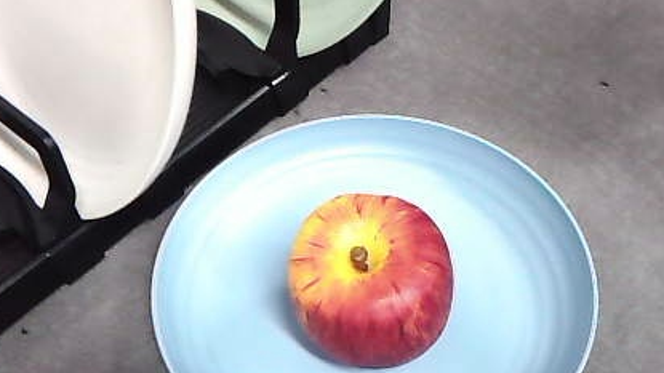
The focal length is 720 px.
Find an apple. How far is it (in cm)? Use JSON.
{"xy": [370, 280], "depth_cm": 28.3}
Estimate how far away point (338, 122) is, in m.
0.389
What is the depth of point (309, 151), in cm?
38.9
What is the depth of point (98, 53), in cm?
34.4
